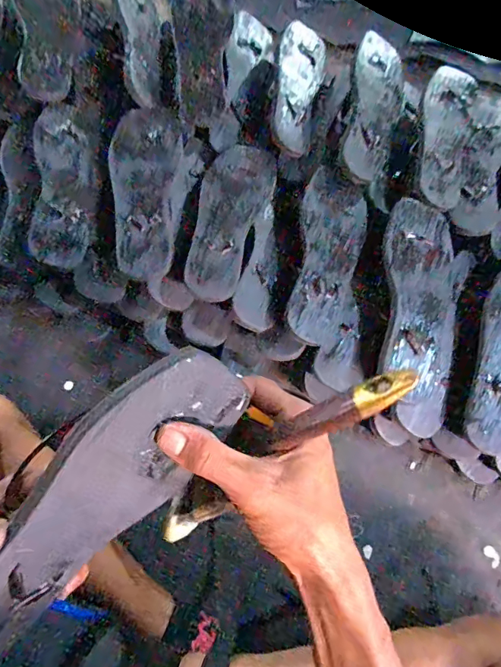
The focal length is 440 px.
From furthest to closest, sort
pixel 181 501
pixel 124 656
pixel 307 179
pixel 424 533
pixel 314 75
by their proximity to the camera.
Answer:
pixel 314 75 > pixel 307 179 > pixel 424 533 > pixel 124 656 > pixel 181 501

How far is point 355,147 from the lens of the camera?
1.940 feet

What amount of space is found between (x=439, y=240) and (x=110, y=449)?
0.48 m

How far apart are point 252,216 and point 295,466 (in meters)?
0.38

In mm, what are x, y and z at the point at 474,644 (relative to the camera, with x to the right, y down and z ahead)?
(187, 260, 371)

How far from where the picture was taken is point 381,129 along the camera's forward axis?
607mm

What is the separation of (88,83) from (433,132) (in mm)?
472

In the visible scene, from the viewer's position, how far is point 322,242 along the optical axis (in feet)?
1.83

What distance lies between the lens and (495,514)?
0.53 m

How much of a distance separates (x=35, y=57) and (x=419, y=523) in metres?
0.78

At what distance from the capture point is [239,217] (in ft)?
1.85

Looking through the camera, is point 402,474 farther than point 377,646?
Yes

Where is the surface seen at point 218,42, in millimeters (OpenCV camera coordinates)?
(-45, -417, 634)

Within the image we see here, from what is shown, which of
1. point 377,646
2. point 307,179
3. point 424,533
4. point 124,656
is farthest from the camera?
point 307,179

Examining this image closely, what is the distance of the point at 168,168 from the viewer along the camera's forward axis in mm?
579

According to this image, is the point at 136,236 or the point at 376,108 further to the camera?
the point at 376,108

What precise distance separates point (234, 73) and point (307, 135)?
0.14 metres

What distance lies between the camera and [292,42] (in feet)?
2.10

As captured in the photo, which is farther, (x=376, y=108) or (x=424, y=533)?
(x=376, y=108)

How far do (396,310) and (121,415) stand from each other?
14.64 inches

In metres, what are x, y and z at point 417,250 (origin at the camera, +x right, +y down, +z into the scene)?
(0.207, -0.103, 0.551)

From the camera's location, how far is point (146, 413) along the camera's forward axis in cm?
25.3

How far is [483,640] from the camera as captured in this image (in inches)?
14.55
